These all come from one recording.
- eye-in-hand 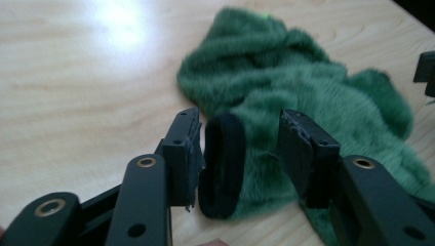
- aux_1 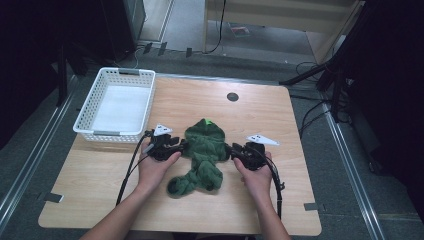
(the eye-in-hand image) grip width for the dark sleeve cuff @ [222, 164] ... 0.02m
